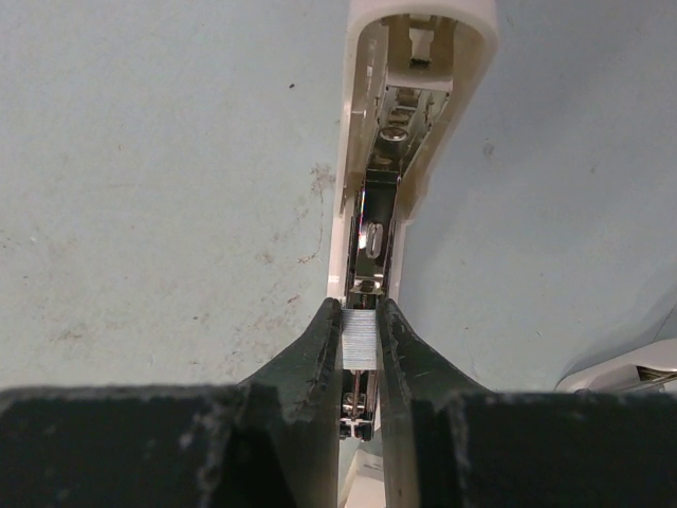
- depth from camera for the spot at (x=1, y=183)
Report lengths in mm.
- The camera is 192 mm from the spot at (x=1, y=183).
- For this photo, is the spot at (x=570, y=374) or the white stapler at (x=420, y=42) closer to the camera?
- The white stapler at (x=420, y=42), by the look of it.
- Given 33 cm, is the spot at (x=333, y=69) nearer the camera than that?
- Yes
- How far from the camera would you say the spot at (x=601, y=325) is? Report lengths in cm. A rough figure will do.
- Roughly 20 cm from the viewpoint.
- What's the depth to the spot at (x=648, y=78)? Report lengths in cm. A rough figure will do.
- Maybe 19 cm.
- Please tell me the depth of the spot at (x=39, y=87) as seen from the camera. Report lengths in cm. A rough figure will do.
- Close to 19 cm.
